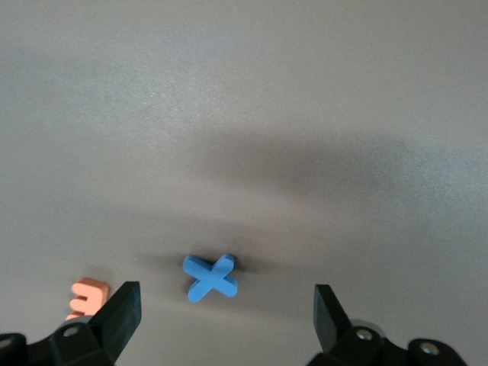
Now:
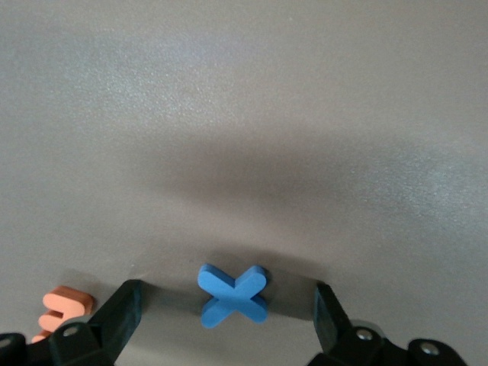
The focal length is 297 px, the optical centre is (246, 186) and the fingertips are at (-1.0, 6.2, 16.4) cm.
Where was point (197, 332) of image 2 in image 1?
[187, 307]
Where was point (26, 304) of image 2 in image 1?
[59, 292]
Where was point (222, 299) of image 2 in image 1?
[202, 279]
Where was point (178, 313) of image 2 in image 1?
[171, 292]
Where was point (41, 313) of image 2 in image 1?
[71, 298]
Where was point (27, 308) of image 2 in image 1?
[60, 295]
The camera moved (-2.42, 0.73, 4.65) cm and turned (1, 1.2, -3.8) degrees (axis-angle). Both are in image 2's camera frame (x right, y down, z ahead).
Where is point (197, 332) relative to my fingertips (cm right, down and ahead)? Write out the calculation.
In image 1: (187, 307)
Lens distortion: small
Corrected for the turn = (187, 307) rotated by (-1, -1.2, 3.8) degrees = (172, 309)
Disparity in x = 172 - 197 = -25 px
Pixels from centre = 172 - 246 = -74 px
Depth = (focal length * move right - pixels from centre * move ahead) / disparity = (297 * (-2.42) - (-74) * 4.65) / (-25) = (-718.74 - (-344.1)) / (-25) = -374.64 / (-25) = 15.0 cm
Right of the camera = (x - centre x) * depth / focal length = (197 - 246) * 15.0 / 297 = -2.5 cm
Down from the camera = (y - centre y) * depth / focal length = (332 - 186) * 15.0 / 297 = 7.4 cm
From the fingertips = (right, down, depth) - fingertips = (-2.5, 7.4, 15.0) - (-1.0, 6.2, 16.4) = (-1.5, 1.2, -1.4) cm
Between the fingers? maybe
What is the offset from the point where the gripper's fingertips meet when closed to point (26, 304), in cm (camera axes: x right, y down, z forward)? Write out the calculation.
In image 1: (59, 292)
Lens distortion: small
Corrected for the turn = (59, 292) rotated by (-1, -1.2, 3.8) degrees = (42, 286)
Disparity in y = 286 - 304 = -18 px
Pixels from centre = 286 - 186 = 100 px
Depth = (focal length * move down - pixels from centre * move ahead) / disparity = (297 * 0.73 - 100 * 4.65) / (-18) = (216.81 - 465) / (-18) = -248.19 / (-18) = 13.8 cm
Right of the camera ≈ -10.4 cm
Down from the camera ≈ 5.6 cm
From the fingertips = (right, down, depth) - fingertips = (-10.4, 5.6, 13.8) - (-1.0, 6.2, 16.4) = (-9.4, -0.6, -2.6) cm
Between the fingers? no
